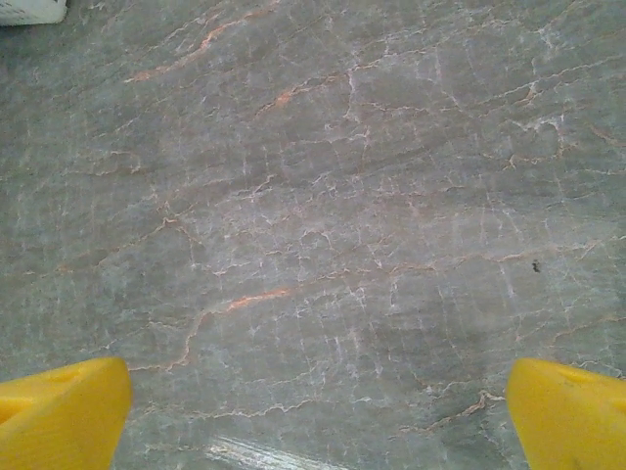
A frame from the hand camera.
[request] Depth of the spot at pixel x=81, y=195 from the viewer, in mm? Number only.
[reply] 381
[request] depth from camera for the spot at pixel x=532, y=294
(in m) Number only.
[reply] 0.249
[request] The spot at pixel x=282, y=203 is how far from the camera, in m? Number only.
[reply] 0.314
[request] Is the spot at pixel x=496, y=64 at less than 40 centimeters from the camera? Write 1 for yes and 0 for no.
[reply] 1
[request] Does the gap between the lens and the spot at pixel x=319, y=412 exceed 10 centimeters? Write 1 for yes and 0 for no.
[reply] 1
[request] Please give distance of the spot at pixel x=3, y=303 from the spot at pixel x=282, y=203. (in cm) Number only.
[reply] 31.2
